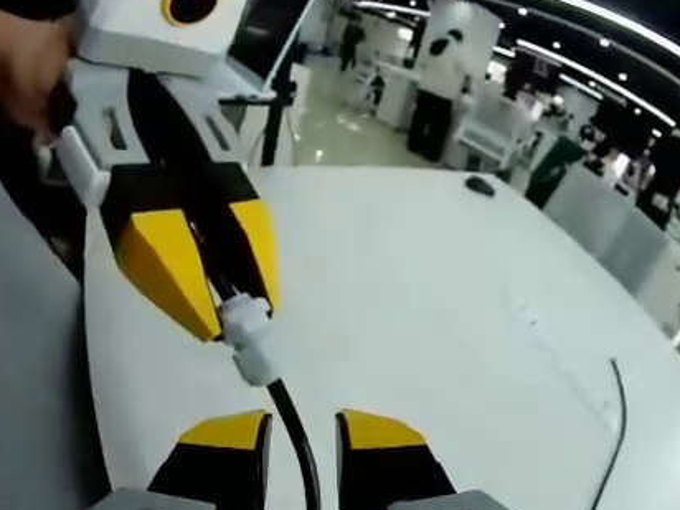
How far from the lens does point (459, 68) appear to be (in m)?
3.006

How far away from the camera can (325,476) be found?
0.252m

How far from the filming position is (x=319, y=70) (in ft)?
15.700

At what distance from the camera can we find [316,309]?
407 millimetres

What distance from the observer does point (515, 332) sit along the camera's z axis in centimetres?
48.6

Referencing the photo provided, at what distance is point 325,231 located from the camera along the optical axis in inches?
21.41

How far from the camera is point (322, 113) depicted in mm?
3853

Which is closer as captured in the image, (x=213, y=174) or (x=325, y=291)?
(x=213, y=174)

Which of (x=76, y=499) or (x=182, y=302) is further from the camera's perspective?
(x=76, y=499)

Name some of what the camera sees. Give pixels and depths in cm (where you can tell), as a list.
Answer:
- gland [248, 337]: 10.9 cm
- cable [311, 479]

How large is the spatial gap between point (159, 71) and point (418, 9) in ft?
20.556

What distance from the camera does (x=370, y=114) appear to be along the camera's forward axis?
4.252 meters

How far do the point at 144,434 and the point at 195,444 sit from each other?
220 mm

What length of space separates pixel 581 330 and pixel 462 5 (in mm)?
5627

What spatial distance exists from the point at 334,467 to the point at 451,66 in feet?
11.813

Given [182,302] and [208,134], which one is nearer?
[182,302]

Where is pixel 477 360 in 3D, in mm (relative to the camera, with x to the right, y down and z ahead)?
(182, 136, 416)

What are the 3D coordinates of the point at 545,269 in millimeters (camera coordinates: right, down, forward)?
(469, 36, 693)
